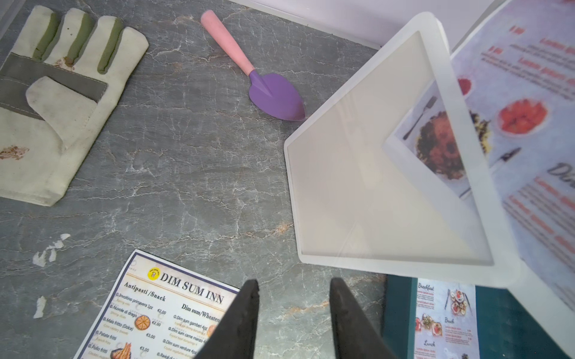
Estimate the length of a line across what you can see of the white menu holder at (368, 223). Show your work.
Real size ~ 16.3 cm
Opposite edges: (324, 265), (493, 186)
Apparent size = sqrt((493 - 324)**2 + (265 - 186)**2) = 187 px
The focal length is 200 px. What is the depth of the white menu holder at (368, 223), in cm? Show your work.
Depth = focal length * real size / apparent size = 200 * 16.3 / 187 = 17.4 cm
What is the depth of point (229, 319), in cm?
6.9
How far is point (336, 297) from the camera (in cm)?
8.2
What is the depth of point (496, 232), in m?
0.11
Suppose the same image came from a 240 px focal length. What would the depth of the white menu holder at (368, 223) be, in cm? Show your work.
Depth = focal length * real size / apparent size = 240 * 16.3 / 187 = 20.9 cm
